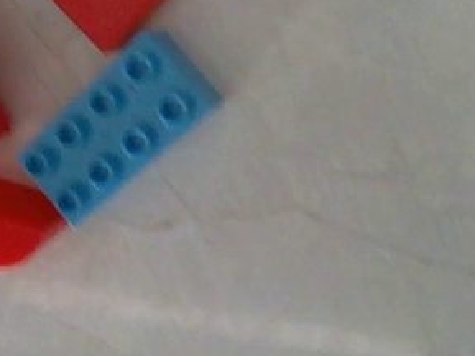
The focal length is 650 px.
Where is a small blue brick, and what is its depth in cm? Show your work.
Pixel: (150, 97)
Opposite edges: (39, 187), (188, 61)
Size in the image = √((188 - 39)² + (187 - 61)²) = 195 px
Real size ≈ 6.5 cm
Depth = focal length × real size / size in the image = 650 × 6.5 / 195 = 21.7 cm
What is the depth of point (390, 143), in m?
0.198
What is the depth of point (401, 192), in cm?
20.1
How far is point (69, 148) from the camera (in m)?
0.206
